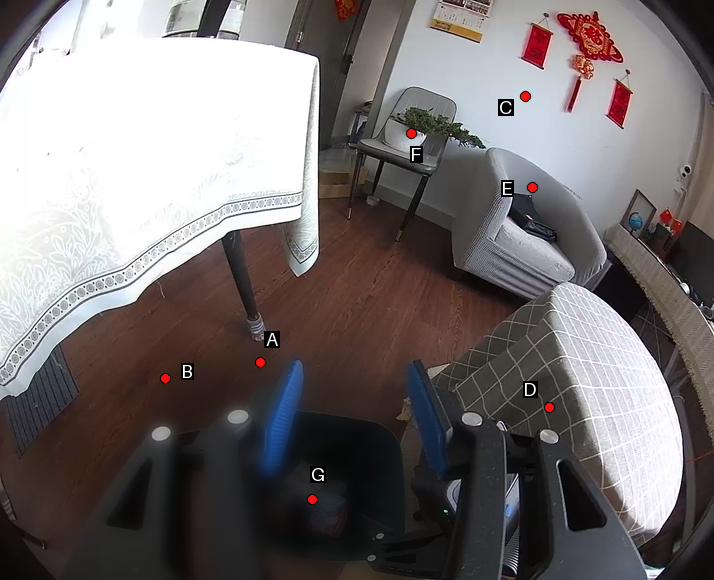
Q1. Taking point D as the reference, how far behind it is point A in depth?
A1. 49.5 cm

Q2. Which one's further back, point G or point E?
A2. Point E

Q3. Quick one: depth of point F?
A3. 118.5 cm

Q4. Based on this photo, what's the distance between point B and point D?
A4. 82.0 cm

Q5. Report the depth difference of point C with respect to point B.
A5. 45.0 cm

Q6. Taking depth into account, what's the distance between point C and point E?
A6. 58.0 cm

